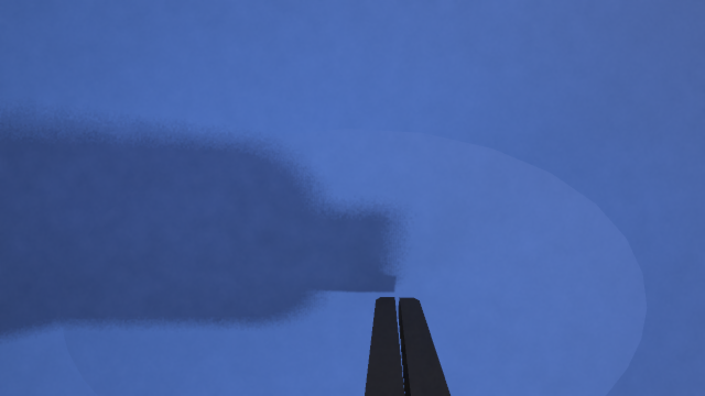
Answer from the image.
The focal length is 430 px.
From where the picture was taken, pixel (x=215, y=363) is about 11.6 centimeters away.
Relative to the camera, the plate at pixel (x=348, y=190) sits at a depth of 8.3 centimeters.
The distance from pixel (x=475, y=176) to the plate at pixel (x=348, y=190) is 2.4 centimeters.
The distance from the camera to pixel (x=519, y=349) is 11.4 centimeters.
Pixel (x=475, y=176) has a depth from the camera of 8.1 centimeters.
